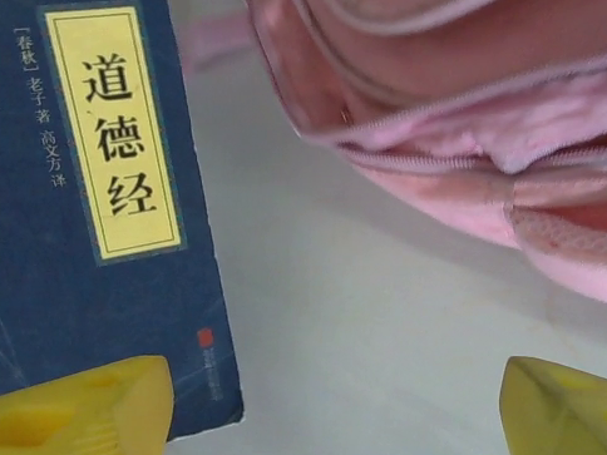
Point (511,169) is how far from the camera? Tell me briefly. The picture puts point (511,169) at a depth of 155 millimeters.
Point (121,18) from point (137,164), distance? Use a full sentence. A string stretched from point (121,18) to point (137,164) would measure 53 millimeters.
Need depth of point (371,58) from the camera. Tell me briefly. From the lens, point (371,58) is about 186 millimeters away.
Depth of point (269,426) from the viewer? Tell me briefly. The depth of point (269,426) is 293 millimeters.
